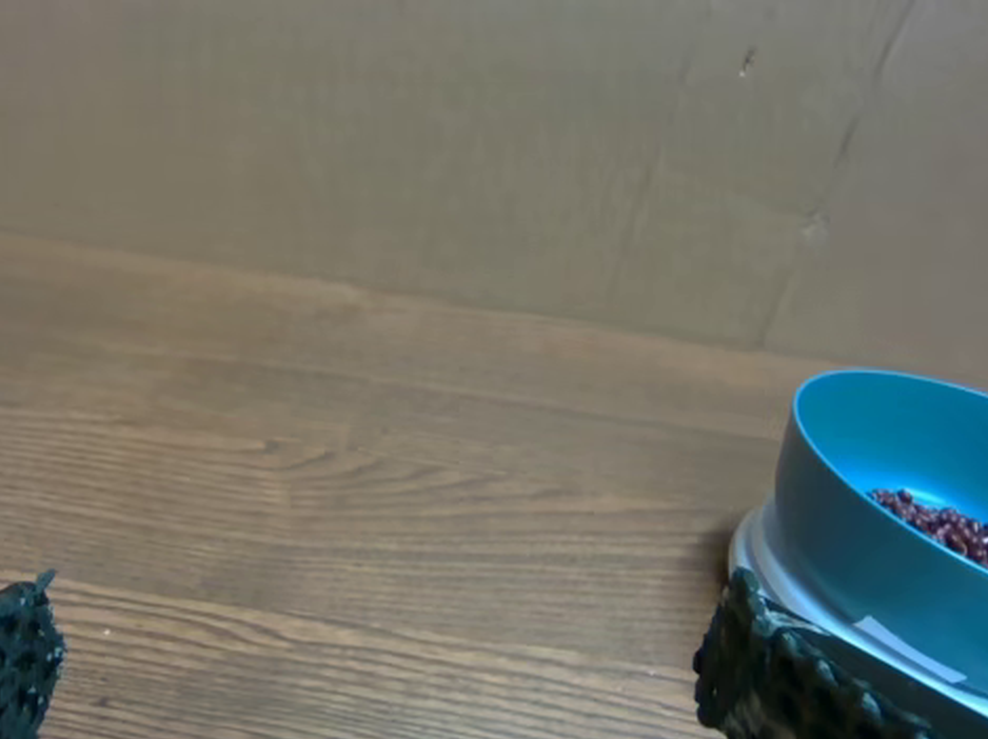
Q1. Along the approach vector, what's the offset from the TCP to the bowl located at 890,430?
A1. The bowl located at 890,430: 239 millimeters.

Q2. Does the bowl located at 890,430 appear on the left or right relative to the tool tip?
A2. Right!

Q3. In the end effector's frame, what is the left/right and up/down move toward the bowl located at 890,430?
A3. Go 261 millimeters to the right and 108 millimeters down.

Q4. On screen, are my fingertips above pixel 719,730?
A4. Yes.

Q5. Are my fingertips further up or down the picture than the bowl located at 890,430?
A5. The fingertips are further down in the picture.

